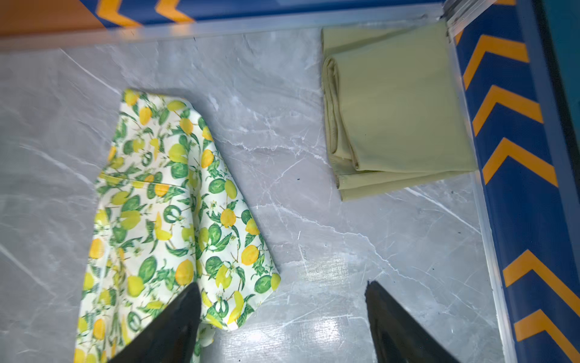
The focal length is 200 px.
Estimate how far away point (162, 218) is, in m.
0.228
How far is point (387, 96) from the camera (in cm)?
29.6
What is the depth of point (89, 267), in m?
0.272
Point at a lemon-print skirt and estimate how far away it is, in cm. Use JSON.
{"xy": [176, 233], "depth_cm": 22.4}
